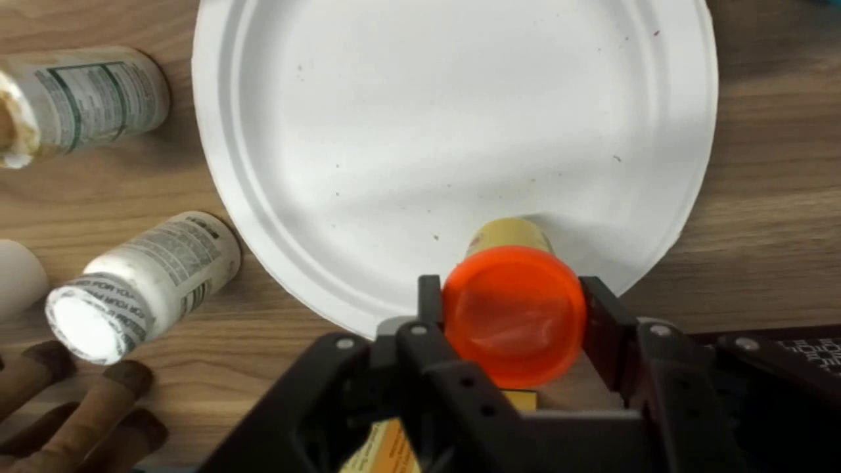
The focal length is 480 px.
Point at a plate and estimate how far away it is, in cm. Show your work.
Location: (427, 86)
Endpoints: (209, 168), (706, 168)
Span in the image = 706 - 209 = 497 px
True span: about 21.6 cm
Distance from the camera = focal length * true span / span in the image = 480 * 21.6 / 497 = 20.9 cm
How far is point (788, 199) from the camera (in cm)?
19.6
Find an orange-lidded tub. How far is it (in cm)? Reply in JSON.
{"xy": [514, 315], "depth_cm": 15.3}
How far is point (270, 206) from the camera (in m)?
0.24
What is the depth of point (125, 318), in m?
0.20
